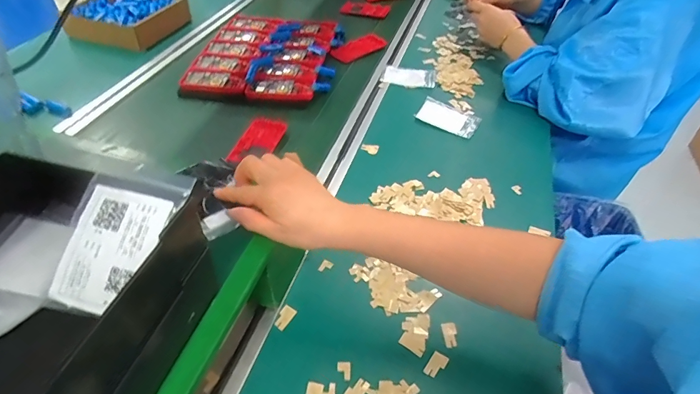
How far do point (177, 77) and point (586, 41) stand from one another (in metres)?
0.720

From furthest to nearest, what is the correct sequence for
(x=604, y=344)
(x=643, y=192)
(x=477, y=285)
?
(x=643, y=192)
(x=477, y=285)
(x=604, y=344)

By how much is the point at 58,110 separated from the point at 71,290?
0.581m

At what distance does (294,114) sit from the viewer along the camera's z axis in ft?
2.447

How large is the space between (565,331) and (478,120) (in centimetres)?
46.0

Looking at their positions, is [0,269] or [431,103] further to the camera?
[431,103]

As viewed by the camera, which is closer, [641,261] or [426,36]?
[641,261]

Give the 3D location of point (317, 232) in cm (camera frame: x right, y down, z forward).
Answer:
(-3.0, 3.3, 38.7)

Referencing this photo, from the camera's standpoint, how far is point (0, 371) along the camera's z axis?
10.25 inches

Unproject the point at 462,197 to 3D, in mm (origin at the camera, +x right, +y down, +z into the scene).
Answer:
(160, 1, 599)

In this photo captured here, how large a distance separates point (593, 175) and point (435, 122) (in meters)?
0.394

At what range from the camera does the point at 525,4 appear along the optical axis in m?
0.950

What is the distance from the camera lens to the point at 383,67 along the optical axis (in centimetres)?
85.3

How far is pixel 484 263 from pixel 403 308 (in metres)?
0.133

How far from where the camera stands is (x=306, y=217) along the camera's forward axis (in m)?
0.385

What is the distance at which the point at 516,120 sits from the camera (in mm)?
758

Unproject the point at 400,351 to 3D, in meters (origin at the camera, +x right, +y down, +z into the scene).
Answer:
(0.053, 0.162, 0.442)

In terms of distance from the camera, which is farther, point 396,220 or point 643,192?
point 643,192

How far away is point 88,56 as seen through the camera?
949mm

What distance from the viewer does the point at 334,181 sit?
0.634m

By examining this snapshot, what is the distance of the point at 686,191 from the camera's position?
1607 millimetres

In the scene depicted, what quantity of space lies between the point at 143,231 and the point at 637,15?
2.534 ft

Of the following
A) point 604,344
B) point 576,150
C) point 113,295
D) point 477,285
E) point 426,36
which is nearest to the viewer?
point 113,295
